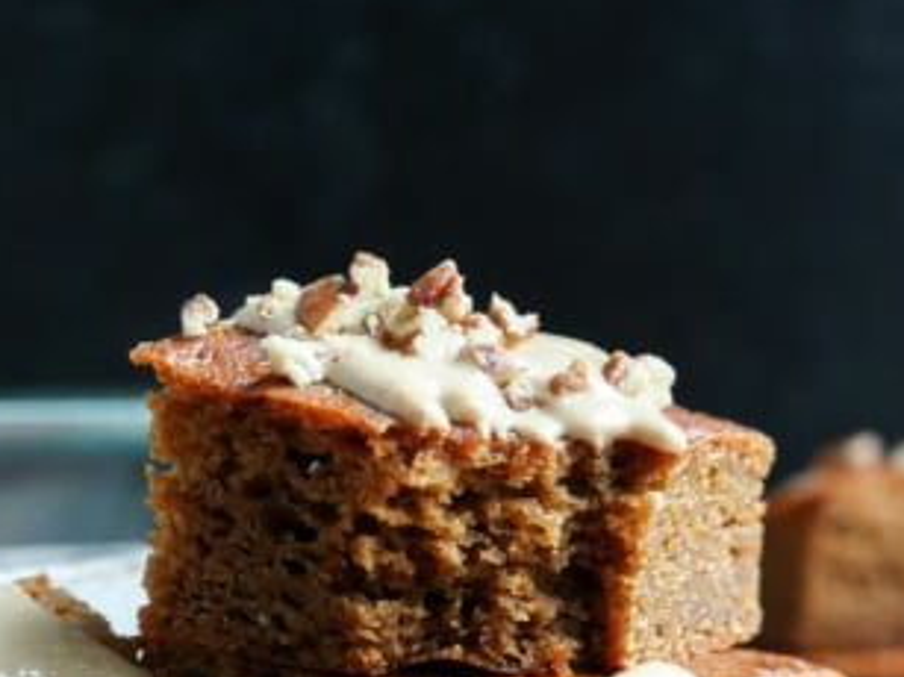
Q: how long is the cream cheese frosting at column 454, row 360
Give it in metres. Answer in JSON.
A: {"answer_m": 0.058}
